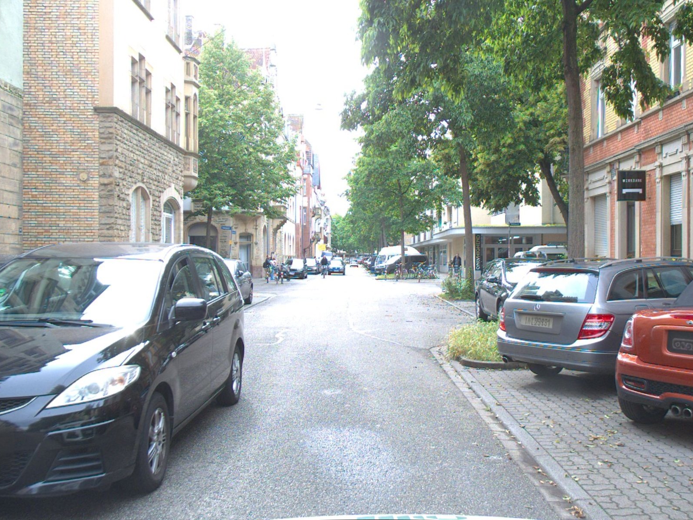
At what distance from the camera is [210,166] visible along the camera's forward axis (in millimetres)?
39169

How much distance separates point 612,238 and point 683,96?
606 centimetres

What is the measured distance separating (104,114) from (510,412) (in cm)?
1664

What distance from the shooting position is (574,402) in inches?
284

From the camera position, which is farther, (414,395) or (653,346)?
(414,395)

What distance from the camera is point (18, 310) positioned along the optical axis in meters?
5.99

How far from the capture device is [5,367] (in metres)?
4.26

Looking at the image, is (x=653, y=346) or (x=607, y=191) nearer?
(x=653, y=346)

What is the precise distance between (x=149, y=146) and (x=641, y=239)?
1569cm

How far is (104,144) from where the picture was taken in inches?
794

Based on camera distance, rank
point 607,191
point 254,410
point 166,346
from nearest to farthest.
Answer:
point 166,346, point 254,410, point 607,191

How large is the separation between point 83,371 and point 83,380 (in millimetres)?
62

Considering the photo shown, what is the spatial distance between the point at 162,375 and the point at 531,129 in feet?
103

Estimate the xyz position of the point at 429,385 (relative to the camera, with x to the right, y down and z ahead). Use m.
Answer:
(1.00, 1.43, 8.32)

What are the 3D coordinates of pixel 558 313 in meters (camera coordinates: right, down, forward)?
(2.35, 0.56, 7.68)

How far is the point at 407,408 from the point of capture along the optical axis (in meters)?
7.19

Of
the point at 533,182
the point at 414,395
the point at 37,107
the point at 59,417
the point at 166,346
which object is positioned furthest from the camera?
the point at 533,182

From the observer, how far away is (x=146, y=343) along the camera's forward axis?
4.52 meters

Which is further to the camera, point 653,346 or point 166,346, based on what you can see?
point 653,346

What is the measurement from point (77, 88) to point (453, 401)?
654 inches

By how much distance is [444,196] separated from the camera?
5031 cm

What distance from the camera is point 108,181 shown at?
792 inches

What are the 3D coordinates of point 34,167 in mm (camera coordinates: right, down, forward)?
(-8826, -2484, 20143)
